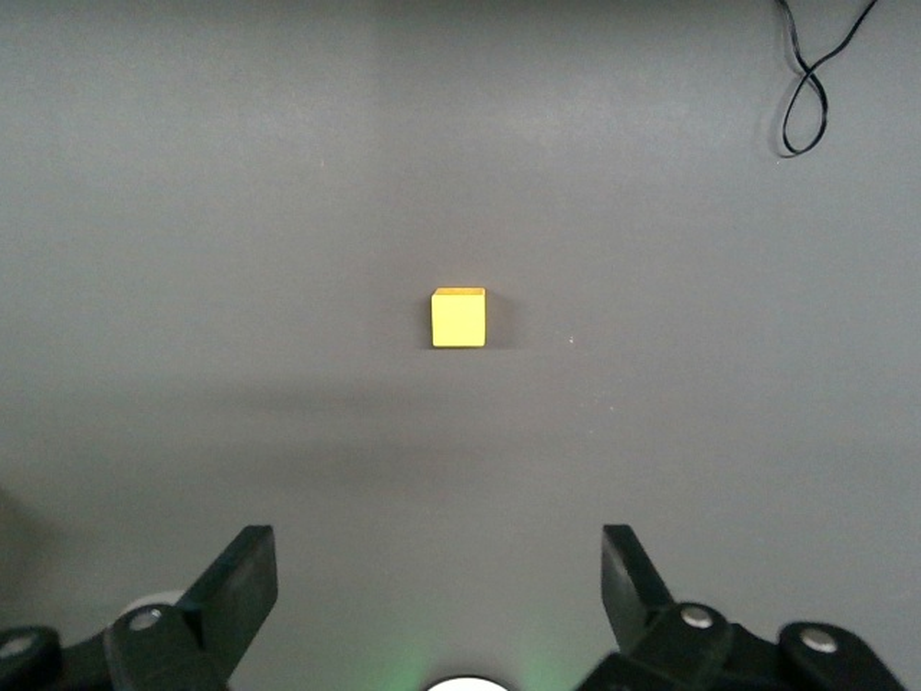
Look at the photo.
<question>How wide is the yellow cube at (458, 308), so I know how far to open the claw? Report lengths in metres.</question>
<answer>0.049 metres</answer>
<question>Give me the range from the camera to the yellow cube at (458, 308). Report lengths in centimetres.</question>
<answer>53.0 centimetres</answer>
